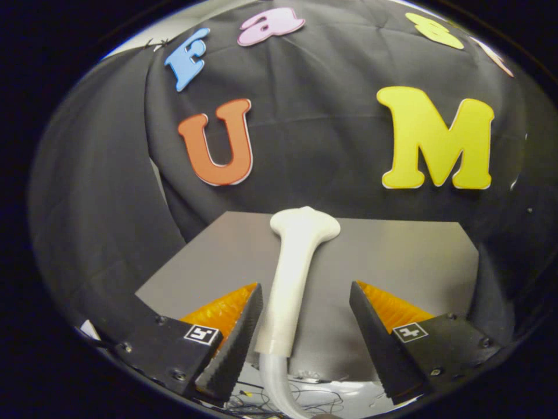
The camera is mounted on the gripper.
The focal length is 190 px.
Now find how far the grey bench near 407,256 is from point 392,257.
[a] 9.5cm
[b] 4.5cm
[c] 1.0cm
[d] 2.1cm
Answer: [d]
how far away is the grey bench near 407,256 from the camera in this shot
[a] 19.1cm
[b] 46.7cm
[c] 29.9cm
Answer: [a]
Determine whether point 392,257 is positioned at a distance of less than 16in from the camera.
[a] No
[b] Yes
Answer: [b]
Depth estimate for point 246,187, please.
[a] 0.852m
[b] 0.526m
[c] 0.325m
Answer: [b]
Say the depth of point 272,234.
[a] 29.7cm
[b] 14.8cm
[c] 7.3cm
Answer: [a]
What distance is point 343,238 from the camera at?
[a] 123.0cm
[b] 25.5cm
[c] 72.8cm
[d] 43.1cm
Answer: [b]
